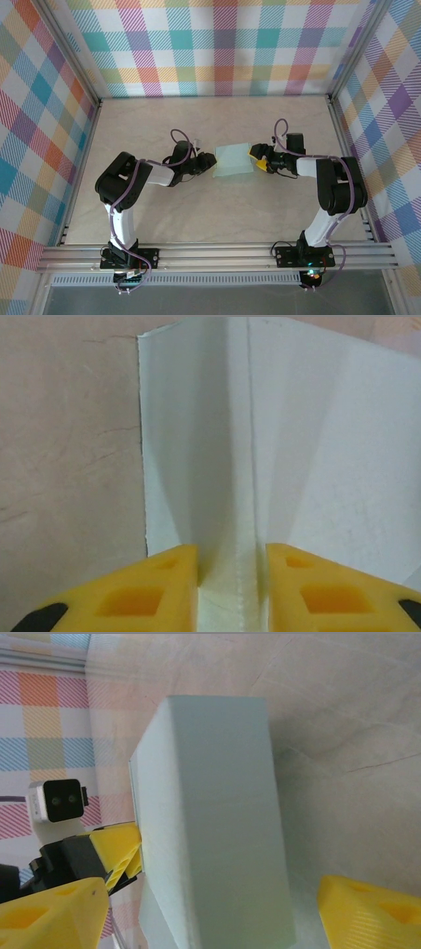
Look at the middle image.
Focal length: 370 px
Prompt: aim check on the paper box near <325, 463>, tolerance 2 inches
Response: yep

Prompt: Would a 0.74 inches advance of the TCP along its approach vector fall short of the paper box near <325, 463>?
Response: yep

